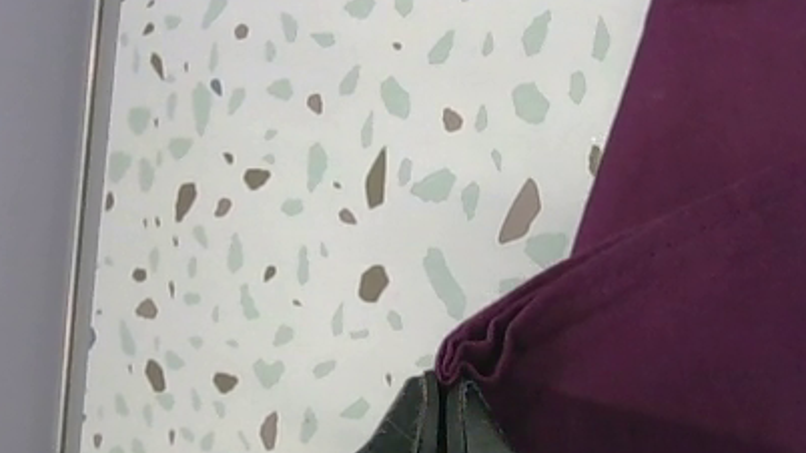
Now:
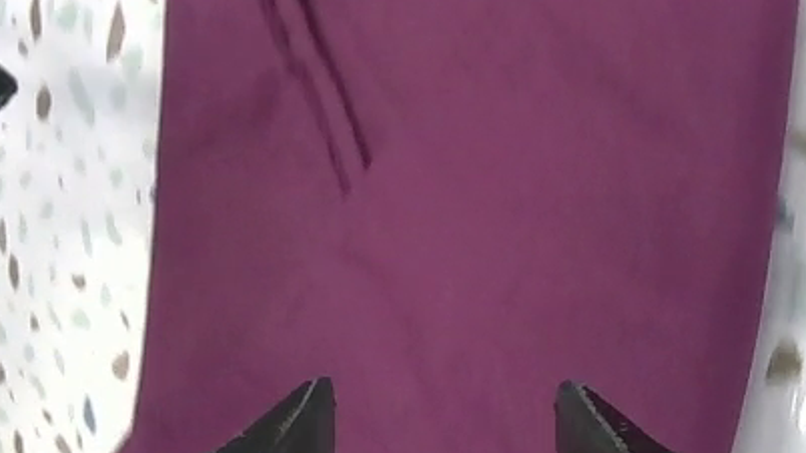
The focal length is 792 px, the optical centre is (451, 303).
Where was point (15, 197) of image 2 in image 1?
[301, 388]
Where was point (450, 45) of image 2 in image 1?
out of view
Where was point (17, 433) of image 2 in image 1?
out of view
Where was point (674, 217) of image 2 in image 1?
out of view
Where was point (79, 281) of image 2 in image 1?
out of view
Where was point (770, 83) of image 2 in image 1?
out of view
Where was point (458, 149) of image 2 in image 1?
out of view
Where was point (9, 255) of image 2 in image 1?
out of view
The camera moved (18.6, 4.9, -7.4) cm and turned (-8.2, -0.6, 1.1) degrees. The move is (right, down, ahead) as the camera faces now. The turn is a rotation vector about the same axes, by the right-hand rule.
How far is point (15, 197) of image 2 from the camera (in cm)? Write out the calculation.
Match in image 1: (301, 388)
Lens distortion: small
Without the rotation = (301, 388) rotated by (8.2, 0.6, -1.1) degrees = (311, 277)
Parallax in x = 311 - 15 = 296 px
Pixels from centre = 311 - 451 = -140 px
Depth = (focal length * move right - pixels from centre * move ahead) / parallax = (792 * 18.6 - (-140) * (-7.4)) / 296 = (14731.2 - 1036) / 296 = 13695.2 / 296 = 46.3 cm
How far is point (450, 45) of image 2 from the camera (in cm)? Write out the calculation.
Match in image 1: out of view, so can't triangulate
Depth ≈ 25.3 cm
